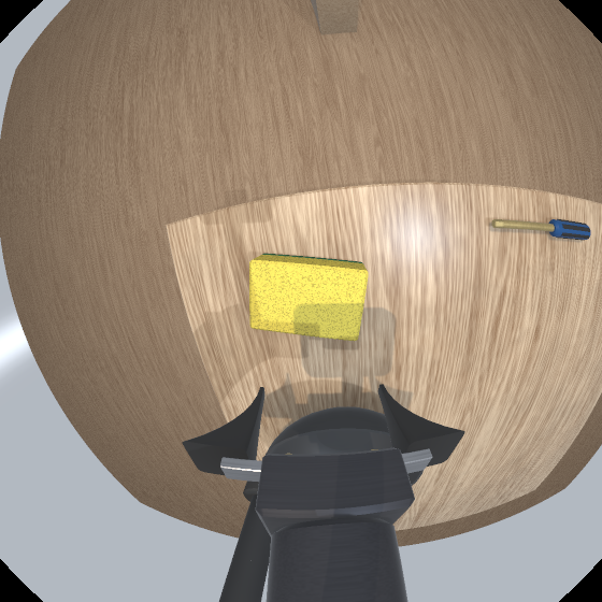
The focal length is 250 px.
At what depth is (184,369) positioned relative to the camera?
143.5 centimetres

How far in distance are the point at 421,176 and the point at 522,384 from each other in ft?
3.158

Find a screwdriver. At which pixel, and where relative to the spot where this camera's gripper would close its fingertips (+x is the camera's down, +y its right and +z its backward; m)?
[554,228], offset (-0.126, 0.232, 0.006)

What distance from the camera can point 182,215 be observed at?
3.601 ft

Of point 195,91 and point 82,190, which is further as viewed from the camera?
point 82,190

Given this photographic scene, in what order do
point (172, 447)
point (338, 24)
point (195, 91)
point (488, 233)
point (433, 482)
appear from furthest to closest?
point (172, 447), point (195, 91), point (338, 24), point (433, 482), point (488, 233)

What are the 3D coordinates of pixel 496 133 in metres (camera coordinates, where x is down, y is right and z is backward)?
(-0.807, 0.942, -0.724)

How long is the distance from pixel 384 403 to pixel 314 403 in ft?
0.456

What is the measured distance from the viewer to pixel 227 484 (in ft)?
6.367

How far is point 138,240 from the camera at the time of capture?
1.180 m

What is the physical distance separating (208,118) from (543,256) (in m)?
1.328

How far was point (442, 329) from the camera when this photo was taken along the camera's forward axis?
206 millimetres

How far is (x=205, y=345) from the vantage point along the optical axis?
0.822ft

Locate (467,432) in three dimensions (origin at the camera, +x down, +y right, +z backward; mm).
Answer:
(178, 224, -246)

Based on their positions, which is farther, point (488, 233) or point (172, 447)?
point (172, 447)

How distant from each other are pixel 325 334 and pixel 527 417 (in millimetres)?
355

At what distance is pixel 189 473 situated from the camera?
2.010 metres

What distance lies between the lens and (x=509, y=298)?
0.604 ft

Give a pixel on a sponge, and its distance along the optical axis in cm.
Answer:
[307,296], 17.8 cm
